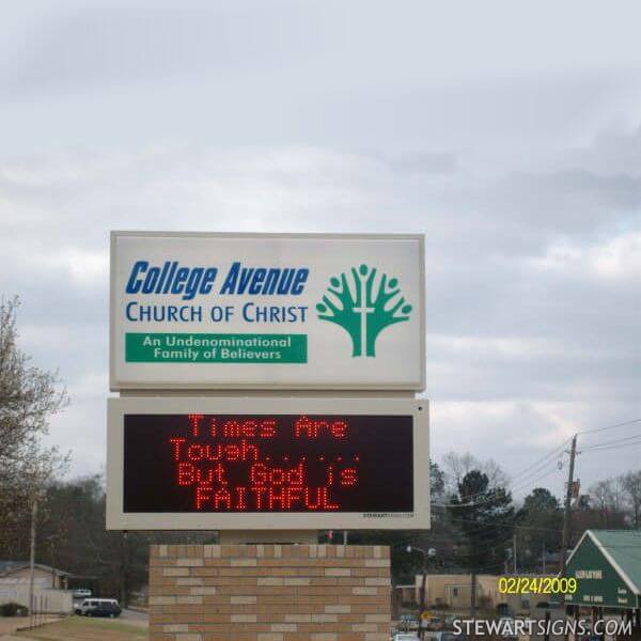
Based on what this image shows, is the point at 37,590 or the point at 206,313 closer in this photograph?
the point at 206,313

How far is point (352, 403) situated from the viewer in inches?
543

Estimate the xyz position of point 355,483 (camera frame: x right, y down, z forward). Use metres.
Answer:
(0.40, 1.88, 13.59)

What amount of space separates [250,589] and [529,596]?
66.9m

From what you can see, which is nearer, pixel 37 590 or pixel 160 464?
pixel 160 464

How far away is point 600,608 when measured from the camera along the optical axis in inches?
1770

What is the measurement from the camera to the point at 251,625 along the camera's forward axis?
45.1ft

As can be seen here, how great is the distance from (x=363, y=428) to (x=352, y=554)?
5.16ft

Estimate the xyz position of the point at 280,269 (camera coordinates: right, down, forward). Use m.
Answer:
(-0.49, -0.62, 14.34)

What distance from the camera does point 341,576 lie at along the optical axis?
1397 cm

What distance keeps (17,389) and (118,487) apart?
16.3 metres

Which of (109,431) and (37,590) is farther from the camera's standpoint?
(37,590)

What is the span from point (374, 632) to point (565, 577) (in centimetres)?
3215

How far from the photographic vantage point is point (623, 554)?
41.7m

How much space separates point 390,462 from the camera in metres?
13.7

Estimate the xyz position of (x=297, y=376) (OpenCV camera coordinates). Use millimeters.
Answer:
(-275, 672, 14062)

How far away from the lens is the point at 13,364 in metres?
29.5

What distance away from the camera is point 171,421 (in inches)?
534

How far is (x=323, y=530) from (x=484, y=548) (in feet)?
219

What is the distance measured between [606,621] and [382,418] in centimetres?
3928

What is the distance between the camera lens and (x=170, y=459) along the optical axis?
13.5 metres
